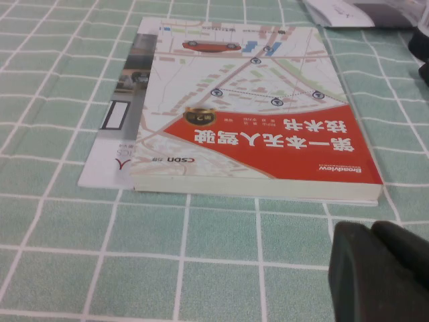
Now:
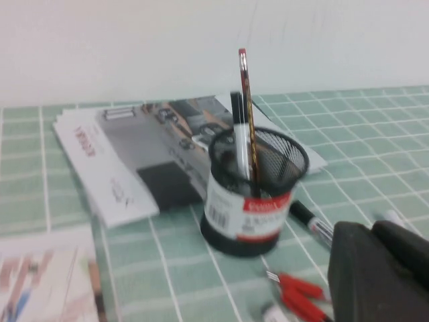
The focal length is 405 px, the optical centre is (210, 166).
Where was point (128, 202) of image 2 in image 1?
[348, 15]
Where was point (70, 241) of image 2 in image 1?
[304, 28]
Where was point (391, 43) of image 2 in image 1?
out of view
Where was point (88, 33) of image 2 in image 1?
out of view
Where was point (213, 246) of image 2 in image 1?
[420, 55]
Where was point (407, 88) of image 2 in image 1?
out of view
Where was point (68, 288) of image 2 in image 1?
[306, 46]
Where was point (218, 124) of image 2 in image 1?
out of view
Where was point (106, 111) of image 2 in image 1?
out of view
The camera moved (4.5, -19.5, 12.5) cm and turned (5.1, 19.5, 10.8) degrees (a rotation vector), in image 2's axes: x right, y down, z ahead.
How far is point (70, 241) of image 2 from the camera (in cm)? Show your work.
Same point in image 1: (304, 28)
Lens distortion: small
With the camera's turn undone = (304, 28) rotated by (-5.1, -19.5, -10.8) degrees = (141, 67)
Parallax in y = 67 - 241 = -174 px
Pixels from centre = 67 - 166 = -99 px
Depth = (focal length * move down - pixels from centre * move ahead) / parallax = (405 * (-19.5) - (-99) * 12.5) / (-174) = (-7897.5 - (-1237.5)) / (-174) = -6660 / (-174) = 38.3 cm
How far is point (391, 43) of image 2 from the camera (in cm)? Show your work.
Same point in image 1: out of view, so can't triangulate
Estimated depth ~ 78.7 cm
